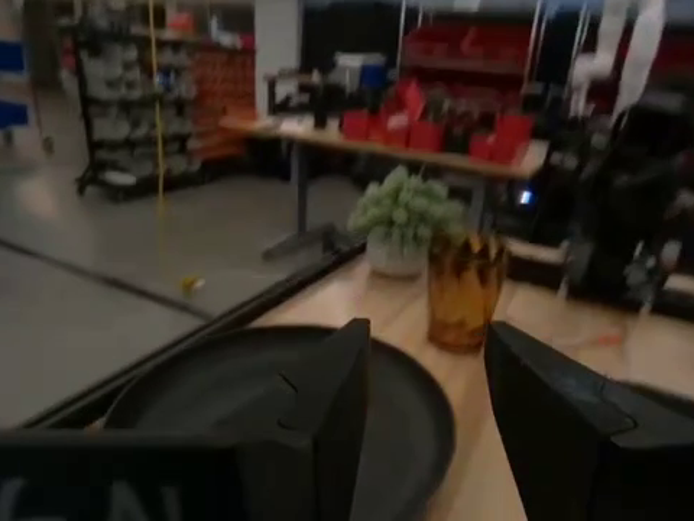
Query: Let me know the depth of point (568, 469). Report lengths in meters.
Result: Looks like 0.07 m.
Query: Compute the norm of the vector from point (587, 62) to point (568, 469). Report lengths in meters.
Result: Roughly 2.33 m.
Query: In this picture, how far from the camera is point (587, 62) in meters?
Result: Maybe 1.96 m.
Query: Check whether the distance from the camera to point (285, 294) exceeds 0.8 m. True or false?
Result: false
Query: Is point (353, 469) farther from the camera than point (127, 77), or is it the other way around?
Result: Point (127, 77) is further.
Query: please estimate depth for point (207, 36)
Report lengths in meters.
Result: Approximately 4.58 m.
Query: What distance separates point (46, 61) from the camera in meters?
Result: It's 4.18 m away.
